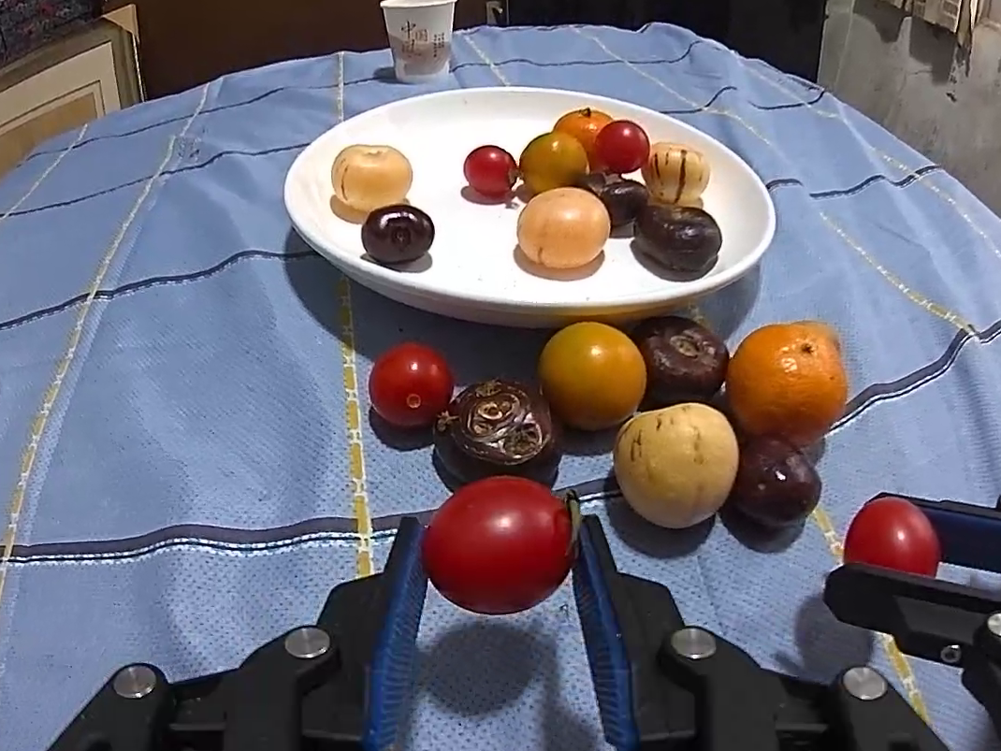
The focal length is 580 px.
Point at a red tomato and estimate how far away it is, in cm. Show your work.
Location: (498, 552)
Endpoints: (423, 545), (571, 545)
Span in the image = 571 − 423 = 148 px
Real span ≈ 3.0 cm
Distance from the camera = focal length × real span ÷ span in the image = 580 × 3.0 ÷ 148 = 11.8 cm
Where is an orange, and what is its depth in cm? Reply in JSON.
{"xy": [789, 387], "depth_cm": 18.1}
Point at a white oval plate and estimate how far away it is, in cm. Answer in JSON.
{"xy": [451, 290], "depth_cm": 20.0}
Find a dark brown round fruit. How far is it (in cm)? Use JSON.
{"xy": [685, 357], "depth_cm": 21.0}
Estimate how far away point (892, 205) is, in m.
0.34
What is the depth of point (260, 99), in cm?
48.6
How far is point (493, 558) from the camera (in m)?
0.11
